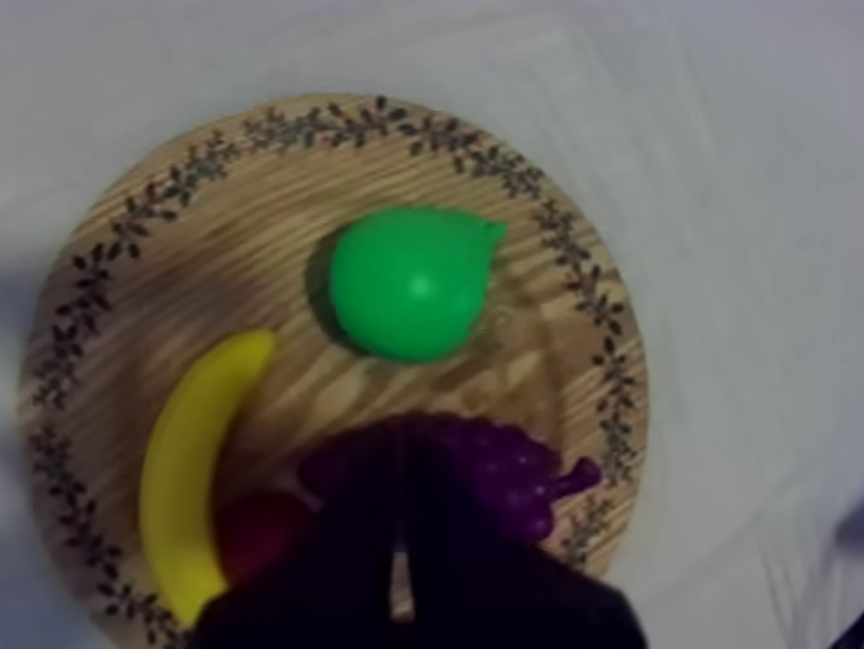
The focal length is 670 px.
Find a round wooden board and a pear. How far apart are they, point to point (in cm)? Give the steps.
Round wooden board: at (188, 266), depth ≈ 31.5 cm
Pear: at (413, 251), depth ≈ 28.3 cm
Gap across the image ≈ 10.8 cm
Depth gap = 31.5 - 28.3 = 3.2 cm
Distance = √(gap across the image² + depth gap²) = √(10.8² + 3.2²) = 11.3 cm
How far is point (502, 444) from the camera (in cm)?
30.3
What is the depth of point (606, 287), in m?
0.36
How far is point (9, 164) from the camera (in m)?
0.30
